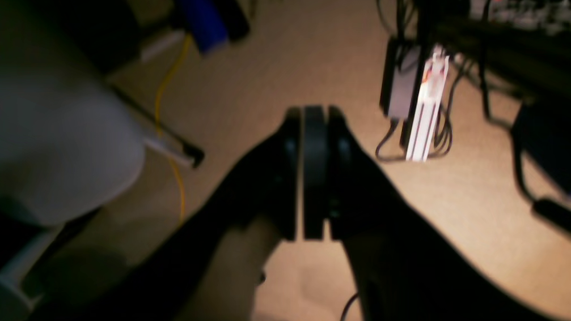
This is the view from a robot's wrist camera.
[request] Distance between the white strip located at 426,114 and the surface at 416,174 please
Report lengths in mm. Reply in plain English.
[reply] The 3D distance between the white strip located at 426,114 and the surface at 416,174 comes to 222 millimetres.
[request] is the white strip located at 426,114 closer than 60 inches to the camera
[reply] yes
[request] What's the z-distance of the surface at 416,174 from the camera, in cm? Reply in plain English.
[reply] The camera sees the surface at 416,174 at a depth of 95.1 centimetres.
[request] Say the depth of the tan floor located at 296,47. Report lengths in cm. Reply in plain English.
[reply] From the lens, the tan floor located at 296,47 is about 86.8 centimetres away.
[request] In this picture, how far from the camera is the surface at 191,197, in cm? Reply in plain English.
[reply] From where the picture was taken, the surface at 191,197 is about 122.4 centimetres away.
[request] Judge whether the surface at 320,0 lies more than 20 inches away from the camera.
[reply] yes
